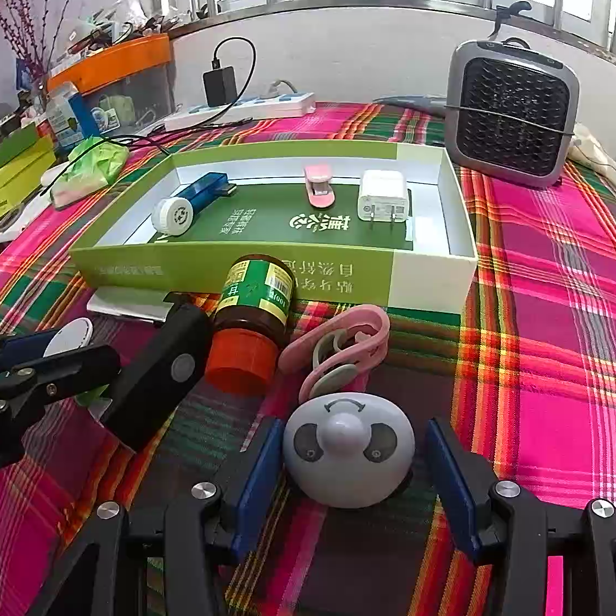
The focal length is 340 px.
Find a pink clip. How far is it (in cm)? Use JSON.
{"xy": [337, 363], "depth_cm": 12.7}
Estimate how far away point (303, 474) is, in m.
0.105
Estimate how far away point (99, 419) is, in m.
0.098
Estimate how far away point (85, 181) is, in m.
0.274
